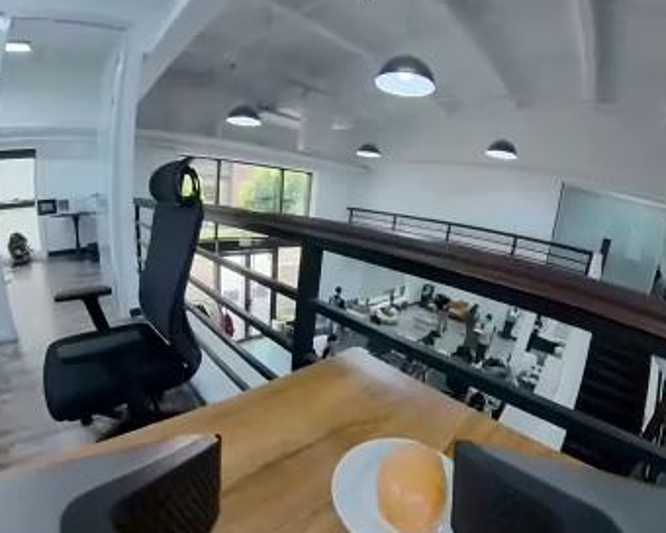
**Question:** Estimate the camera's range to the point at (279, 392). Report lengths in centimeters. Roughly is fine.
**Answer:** 46 centimeters.

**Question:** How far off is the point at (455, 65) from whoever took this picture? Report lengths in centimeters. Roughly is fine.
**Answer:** 426 centimeters.

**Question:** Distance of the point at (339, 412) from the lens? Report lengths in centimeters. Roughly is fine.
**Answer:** 43 centimeters.

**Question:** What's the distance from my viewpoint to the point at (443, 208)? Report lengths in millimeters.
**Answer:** 6762 millimeters.

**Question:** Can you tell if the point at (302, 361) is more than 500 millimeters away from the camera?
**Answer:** Yep.

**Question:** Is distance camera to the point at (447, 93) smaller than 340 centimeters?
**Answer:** Nope.

